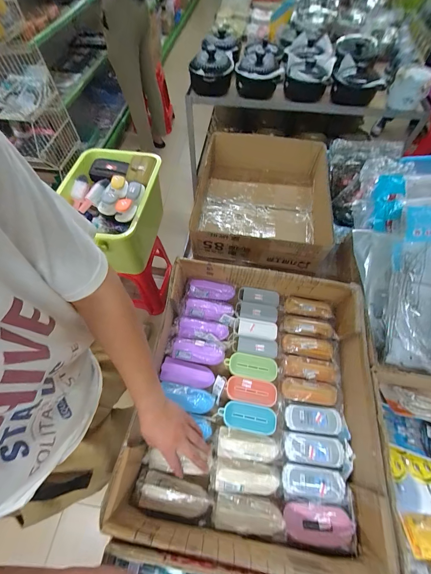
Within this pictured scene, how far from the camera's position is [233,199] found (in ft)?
3.228

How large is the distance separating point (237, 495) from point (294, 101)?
1578mm

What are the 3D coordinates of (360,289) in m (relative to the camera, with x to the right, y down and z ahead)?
(0.374, 0.006, 0.656)

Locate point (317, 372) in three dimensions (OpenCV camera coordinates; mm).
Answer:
(256, 215, 633)

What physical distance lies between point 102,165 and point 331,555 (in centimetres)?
147.0

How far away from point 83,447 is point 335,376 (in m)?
0.572

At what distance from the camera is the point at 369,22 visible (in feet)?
4.158

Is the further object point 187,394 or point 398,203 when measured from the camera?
point 398,203

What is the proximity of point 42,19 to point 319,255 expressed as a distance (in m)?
2.644

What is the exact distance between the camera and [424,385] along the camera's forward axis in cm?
58.5

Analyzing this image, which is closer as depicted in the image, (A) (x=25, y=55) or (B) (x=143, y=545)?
(B) (x=143, y=545)

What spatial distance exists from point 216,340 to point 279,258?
32.4cm

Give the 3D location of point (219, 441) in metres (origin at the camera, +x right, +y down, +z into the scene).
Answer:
(0.009, 0.341, 0.545)

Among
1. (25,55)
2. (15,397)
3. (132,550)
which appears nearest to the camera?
(15,397)

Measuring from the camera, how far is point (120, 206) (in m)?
0.910

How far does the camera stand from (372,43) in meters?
1.178

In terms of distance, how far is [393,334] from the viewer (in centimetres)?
60.1

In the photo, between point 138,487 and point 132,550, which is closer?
point 132,550

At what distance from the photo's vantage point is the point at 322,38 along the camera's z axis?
1.305 meters

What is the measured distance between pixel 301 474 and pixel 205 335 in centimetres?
37.4

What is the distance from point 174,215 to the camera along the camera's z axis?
2003 millimetres

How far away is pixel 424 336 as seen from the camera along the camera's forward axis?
567mm

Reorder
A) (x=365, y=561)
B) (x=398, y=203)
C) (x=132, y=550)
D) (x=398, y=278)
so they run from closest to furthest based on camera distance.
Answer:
(x=132, y=550) < (x=365, y=561) < (x=398, y=278) < (x=398, y=203)
